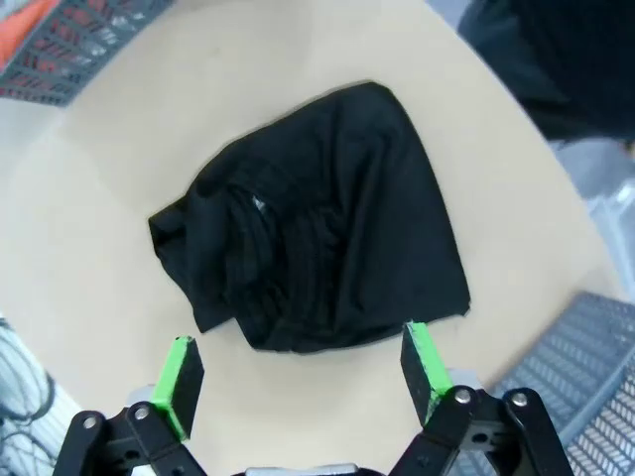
Looking at the image, the grey basket at pixel column 580, row 364 is positioned relative to the black cloth at pixel column 310, row 235 in this vertical direction: down.
To place the black cloth at pixel column 310, row 235 at the grey basket at pixel column 580, row 364, the robot would have to move it horizontally to the right in the image.
